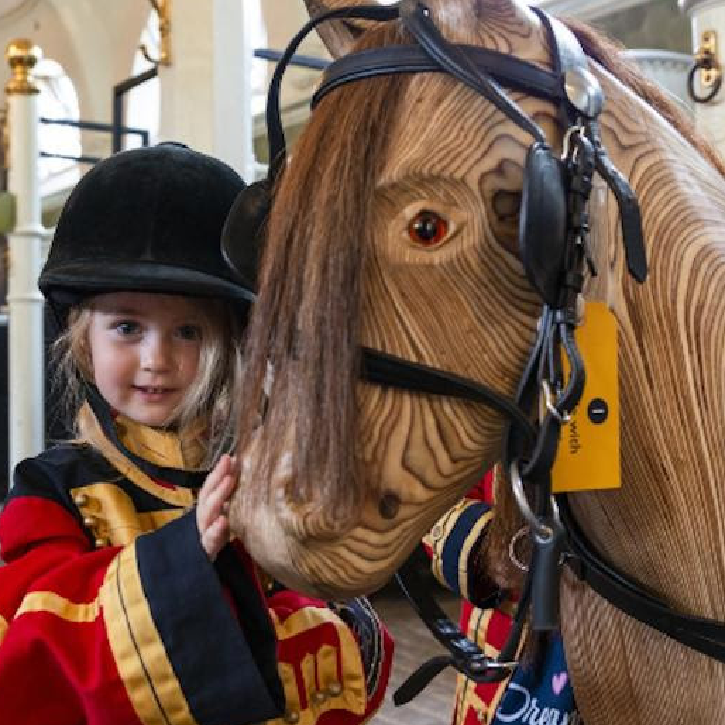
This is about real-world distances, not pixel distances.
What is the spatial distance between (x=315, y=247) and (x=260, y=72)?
977cm

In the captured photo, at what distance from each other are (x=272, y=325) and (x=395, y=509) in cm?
16

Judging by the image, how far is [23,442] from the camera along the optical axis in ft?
19.1

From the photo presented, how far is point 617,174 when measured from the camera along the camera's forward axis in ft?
2.26

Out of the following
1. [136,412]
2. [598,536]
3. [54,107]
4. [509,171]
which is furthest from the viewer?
[54,107]

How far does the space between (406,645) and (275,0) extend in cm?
642

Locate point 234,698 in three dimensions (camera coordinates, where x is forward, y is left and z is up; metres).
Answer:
(0.94, 0.12, -0.32)

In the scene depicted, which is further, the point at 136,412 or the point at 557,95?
the point at 136,412

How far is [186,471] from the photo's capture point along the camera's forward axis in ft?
4.02

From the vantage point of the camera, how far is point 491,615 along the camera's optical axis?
4.27 feet

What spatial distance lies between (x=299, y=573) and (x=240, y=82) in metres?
3.48

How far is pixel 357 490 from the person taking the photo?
672 millimetres

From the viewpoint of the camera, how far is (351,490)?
0.67m

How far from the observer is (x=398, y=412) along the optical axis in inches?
27.1

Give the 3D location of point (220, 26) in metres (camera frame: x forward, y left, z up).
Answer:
(3.86, 0.56, 1.32)

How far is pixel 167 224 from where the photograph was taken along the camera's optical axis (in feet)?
4.04

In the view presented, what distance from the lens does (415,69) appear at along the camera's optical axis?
2.30 feet

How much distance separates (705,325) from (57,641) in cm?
67

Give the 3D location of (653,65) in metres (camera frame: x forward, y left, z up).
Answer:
(4.21, -1.24, 1.27)

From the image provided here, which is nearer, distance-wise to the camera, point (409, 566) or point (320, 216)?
point (320, 216)

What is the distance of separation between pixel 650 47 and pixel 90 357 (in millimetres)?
6193

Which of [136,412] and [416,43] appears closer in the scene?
[416,43]

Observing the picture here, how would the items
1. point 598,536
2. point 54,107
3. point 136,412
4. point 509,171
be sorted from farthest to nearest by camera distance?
point 54,107 > point 136,412 > point 598,536 > point 509,171
